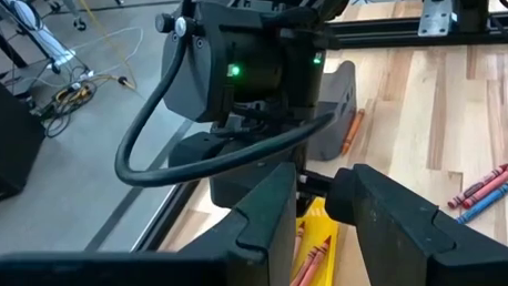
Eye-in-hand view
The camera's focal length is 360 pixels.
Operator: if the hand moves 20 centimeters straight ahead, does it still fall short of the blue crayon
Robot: yes
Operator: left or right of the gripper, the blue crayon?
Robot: right
